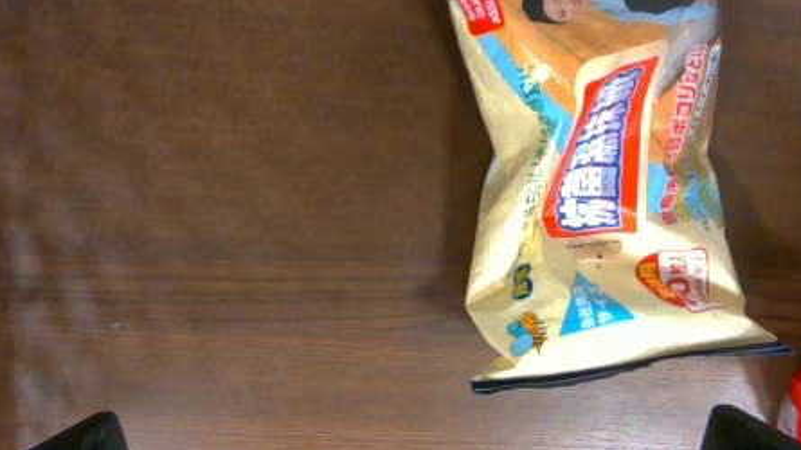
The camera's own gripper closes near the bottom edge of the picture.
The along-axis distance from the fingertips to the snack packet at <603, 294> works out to 15 cm.
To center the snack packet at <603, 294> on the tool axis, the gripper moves 8 cm to the right and 6 cm down.
